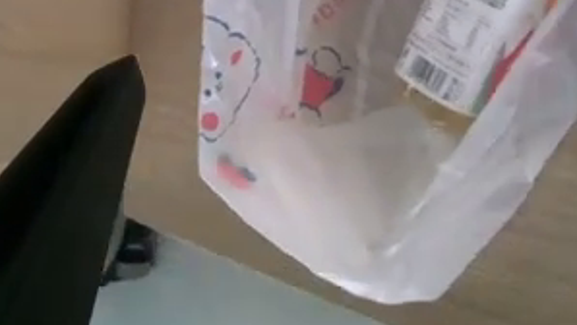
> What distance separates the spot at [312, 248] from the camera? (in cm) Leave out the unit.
37.6
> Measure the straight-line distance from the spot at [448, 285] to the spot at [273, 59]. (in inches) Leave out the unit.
7.0
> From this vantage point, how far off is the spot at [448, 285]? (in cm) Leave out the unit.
38.9
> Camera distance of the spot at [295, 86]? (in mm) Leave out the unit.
428
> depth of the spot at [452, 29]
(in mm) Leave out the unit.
326
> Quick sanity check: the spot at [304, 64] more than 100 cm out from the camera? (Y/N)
N
